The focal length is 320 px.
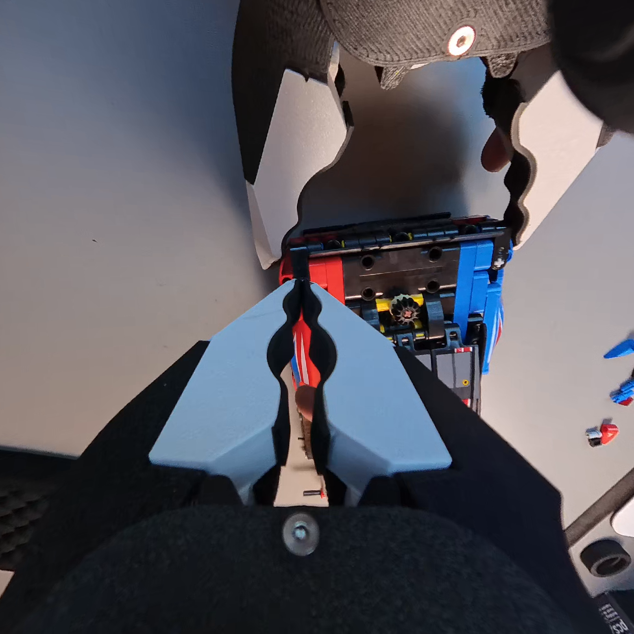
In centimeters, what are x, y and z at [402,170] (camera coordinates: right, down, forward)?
(4.8, -8.3, 18.0)

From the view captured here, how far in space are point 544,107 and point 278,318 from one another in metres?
0.107

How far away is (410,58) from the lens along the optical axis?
0.083 m

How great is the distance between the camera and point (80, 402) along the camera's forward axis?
224 millimetres

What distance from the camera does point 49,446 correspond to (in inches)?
9.39

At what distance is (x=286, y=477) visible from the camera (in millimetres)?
275

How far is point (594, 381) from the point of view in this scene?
260 mm

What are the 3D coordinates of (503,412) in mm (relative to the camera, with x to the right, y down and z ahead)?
(150, 77, 265)

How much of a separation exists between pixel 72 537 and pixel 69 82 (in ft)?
0.645

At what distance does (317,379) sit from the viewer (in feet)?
0.562

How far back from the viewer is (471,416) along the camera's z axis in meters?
0.075

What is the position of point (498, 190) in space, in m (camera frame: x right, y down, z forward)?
(0.106, -0.075, 0.190)

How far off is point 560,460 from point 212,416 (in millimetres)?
344

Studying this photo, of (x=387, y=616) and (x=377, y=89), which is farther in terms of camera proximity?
(x=377, y=89)

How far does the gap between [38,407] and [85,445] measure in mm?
45

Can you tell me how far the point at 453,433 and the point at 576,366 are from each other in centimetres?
24.6

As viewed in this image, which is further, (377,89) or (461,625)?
(377,89)

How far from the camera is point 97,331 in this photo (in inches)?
8.00

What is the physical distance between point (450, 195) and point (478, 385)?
109mm

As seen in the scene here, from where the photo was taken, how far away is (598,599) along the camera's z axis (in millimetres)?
403
